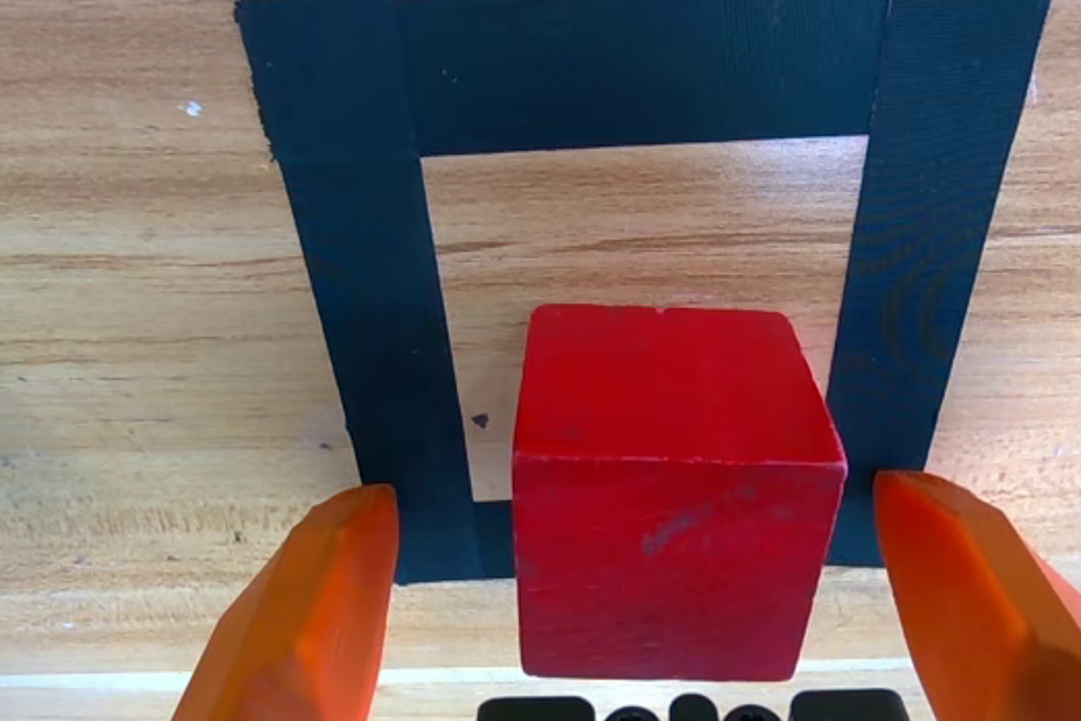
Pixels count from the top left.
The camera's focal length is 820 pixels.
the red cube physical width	3.8cm.
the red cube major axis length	5.5cm.
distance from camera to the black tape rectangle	10.6cm.
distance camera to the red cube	9.5cm.
